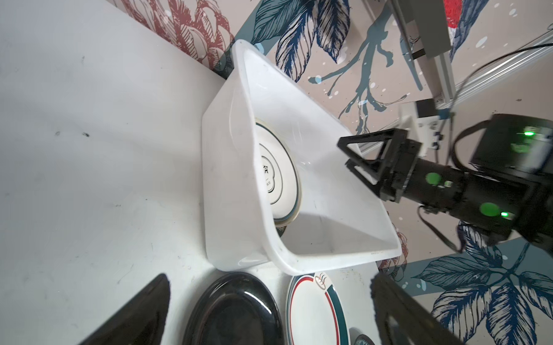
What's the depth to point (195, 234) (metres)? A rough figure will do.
0.29
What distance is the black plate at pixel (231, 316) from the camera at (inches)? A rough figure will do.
11
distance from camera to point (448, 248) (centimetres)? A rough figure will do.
64
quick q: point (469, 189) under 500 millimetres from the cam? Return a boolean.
True
